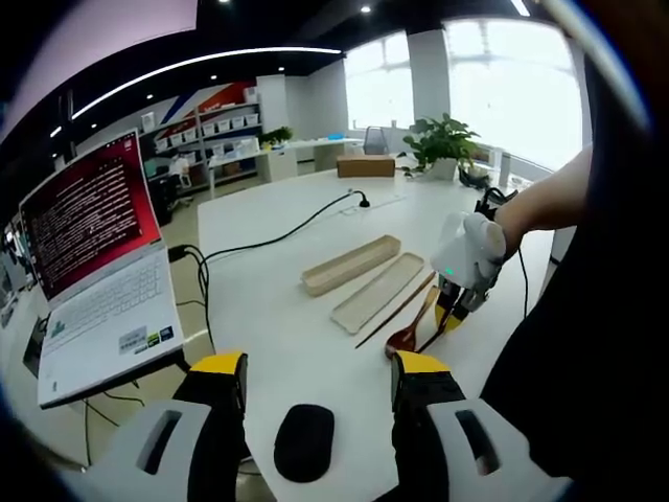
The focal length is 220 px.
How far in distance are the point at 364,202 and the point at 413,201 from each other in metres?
0.17

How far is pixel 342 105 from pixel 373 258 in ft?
14.48

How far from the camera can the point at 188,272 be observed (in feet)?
5.43

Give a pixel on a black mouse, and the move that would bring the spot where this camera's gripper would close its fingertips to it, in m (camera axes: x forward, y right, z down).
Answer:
[304,441], offset (0.046, -0.023, 0.144)

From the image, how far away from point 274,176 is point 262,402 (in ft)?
10.62

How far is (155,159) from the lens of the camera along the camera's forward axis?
326.7 cm

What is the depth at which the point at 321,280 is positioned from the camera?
0.41 meters

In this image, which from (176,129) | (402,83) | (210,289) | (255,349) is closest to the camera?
(255,349)

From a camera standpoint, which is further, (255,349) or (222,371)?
(255,349)

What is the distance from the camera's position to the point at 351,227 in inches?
22.65

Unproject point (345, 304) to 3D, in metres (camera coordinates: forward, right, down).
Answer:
(0.362, 0.026, 0.083)

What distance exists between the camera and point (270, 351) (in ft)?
0.98

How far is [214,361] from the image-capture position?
89 millimetres

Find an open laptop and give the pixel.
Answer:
(89,267)

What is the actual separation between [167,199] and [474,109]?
500.3 centimetres

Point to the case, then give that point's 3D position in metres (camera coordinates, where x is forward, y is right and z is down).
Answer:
[350,264], at (0.438, 0.041, 0.019)

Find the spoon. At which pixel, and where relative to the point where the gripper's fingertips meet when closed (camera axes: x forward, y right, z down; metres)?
[406, 334], offset (0.162, 0.110, 0.061)

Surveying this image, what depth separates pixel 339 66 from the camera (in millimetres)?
3249

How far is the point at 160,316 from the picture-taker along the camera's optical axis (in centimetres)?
21.2

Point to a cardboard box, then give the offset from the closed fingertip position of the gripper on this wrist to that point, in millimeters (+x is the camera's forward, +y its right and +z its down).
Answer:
(364, 165), offset (882, 169, -478)

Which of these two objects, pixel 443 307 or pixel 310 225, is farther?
pixel 310 225

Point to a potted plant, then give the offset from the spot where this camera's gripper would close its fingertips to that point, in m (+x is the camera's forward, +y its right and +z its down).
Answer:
[439,141], offset (0.795, 0.556, -0.619)

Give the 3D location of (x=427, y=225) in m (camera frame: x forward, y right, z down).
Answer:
(0.550, 0.259, -0.078)
